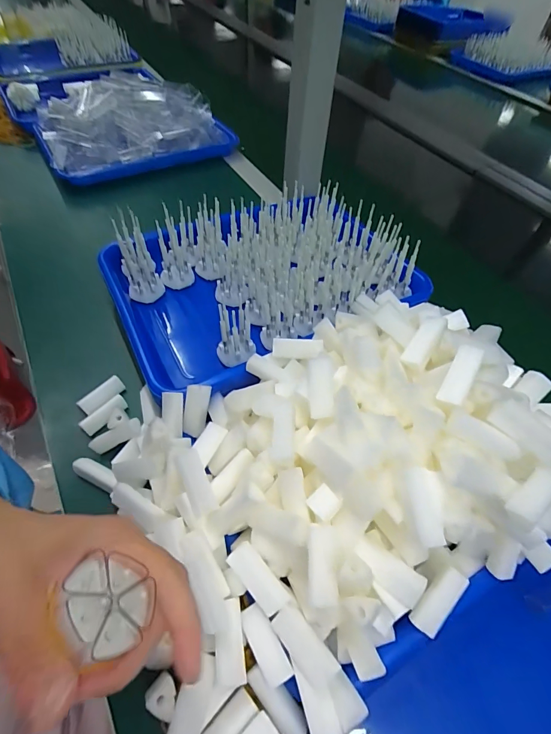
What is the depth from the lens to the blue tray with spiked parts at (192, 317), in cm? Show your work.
Edges: (98, 267), (431, 293)
True span parallel to the image plane ~ 39.0 cm
Span in the image = sqrt((431 - 98)**2 + (293 - 267)**2) = 334 px
Focal length ~ 380 px
Depth = focal length * true span / span in the image = 380 * 39.0 / 334 = 44.4 cm
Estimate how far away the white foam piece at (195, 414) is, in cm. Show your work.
Edges: (200, 385), (191, 437)
True span parallel to the image plane ~ 4.7 cm
Span in the image = sqrt((200 - 191)**2 + (437 - 385)**2) = 53 px
Depth = focal length * true span / span in the image = 380 * 4.7 / 53 = 33.7 cm
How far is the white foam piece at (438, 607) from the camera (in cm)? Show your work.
Edges: (459, 571), (419, 631)
True span parallel to the image plane ~ 4.8 cm
Span in the image = sqrt((459 - 419)**2 + (631 - 571)**2) = 72 px
Depth = focal length * true span / span in the image = 380 * 4.8 / 72 = 25.3 cm
